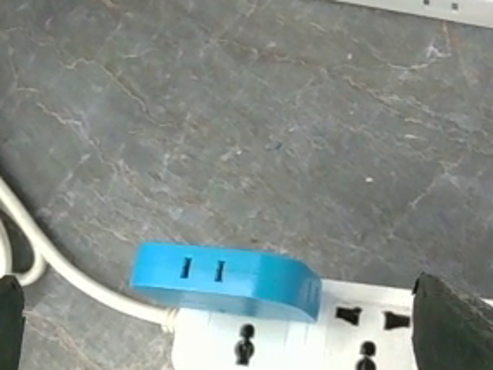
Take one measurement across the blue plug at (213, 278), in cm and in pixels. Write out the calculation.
Physical span ≈ 6.6 cm
Opposite edges: (133, 268), (319, 292)
Span in pixels = √((319 − 133)² + (292 − 268)²) = 188 px
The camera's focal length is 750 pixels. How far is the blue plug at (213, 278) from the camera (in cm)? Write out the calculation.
Distance from the camera = focal length × physical span / span in pixels = 750 × 6.6 / 188 = 26.3 cm
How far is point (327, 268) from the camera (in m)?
0.337
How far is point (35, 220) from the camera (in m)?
0.381
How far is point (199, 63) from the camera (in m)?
0.381
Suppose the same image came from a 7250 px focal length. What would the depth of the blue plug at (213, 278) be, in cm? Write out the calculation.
Distance from the camera = focal length × physical span / span in pixels = 7250 × 6.6 / 188 = 254.5 cm
